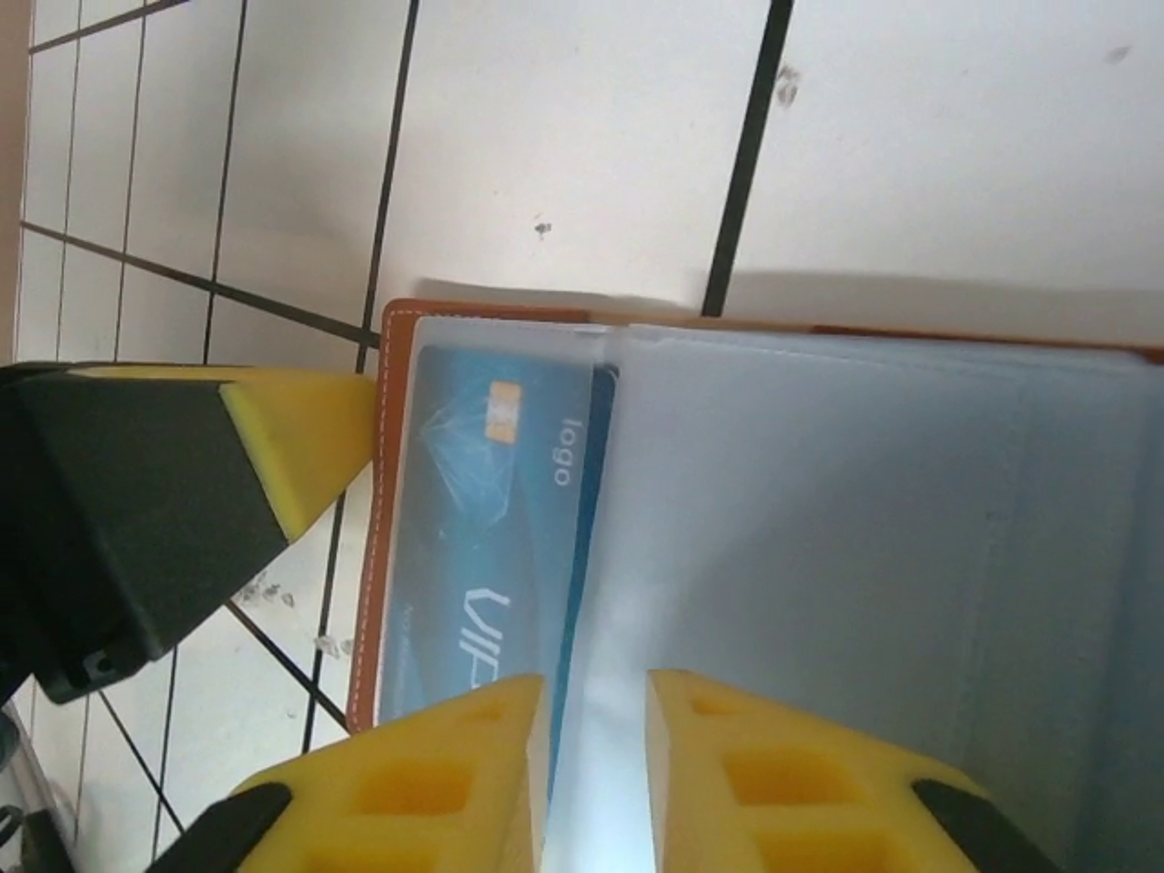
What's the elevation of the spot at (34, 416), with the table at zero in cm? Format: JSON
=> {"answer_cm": 7.0}
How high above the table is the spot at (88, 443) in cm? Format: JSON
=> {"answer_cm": 6.2}
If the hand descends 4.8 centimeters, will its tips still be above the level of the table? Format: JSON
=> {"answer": false}
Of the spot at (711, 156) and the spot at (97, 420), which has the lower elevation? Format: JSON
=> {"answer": "spot at (711, 156)"}
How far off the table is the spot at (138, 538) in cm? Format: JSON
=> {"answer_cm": 5.4}
